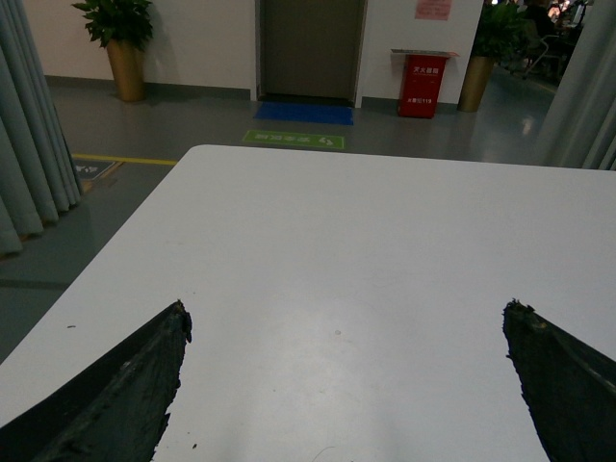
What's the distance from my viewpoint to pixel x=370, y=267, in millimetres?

416 millimetres

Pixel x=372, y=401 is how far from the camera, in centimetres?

26.9 centimetres

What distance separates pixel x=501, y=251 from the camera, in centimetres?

45.8 centimetres

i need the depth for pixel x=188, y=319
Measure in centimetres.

10.2 centimetres

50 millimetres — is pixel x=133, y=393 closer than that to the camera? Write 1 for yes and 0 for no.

0

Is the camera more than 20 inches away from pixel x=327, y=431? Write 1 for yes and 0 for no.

0

